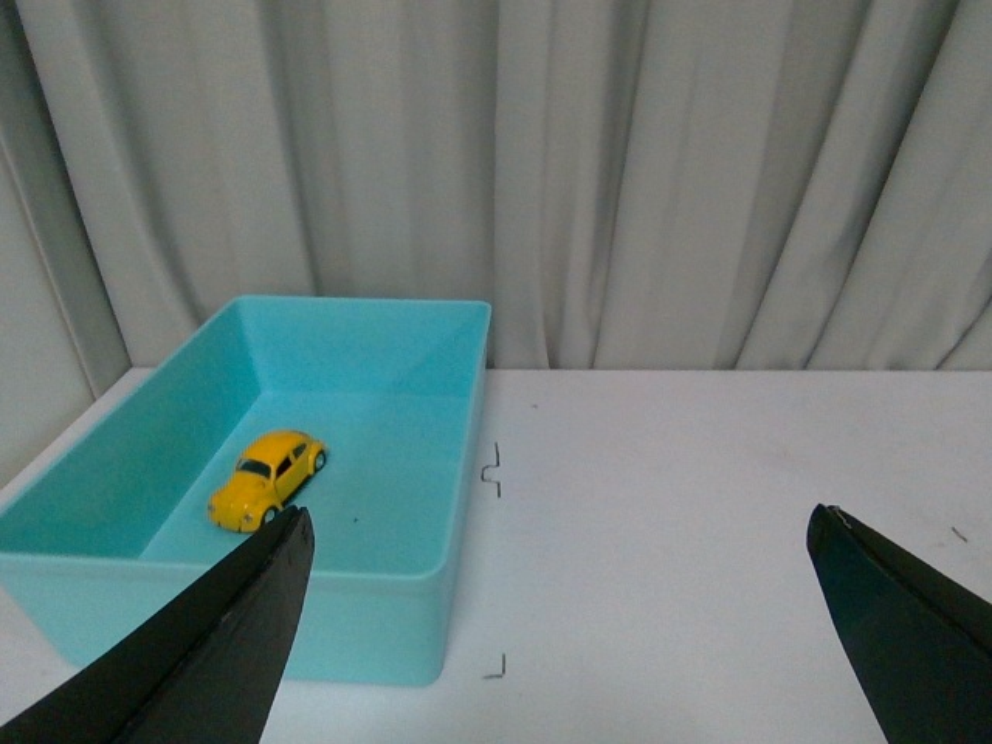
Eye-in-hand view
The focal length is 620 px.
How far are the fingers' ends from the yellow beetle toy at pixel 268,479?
~14.7 in

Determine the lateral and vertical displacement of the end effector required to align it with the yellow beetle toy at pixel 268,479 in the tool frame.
left 6.6 in, then down 8.1 in

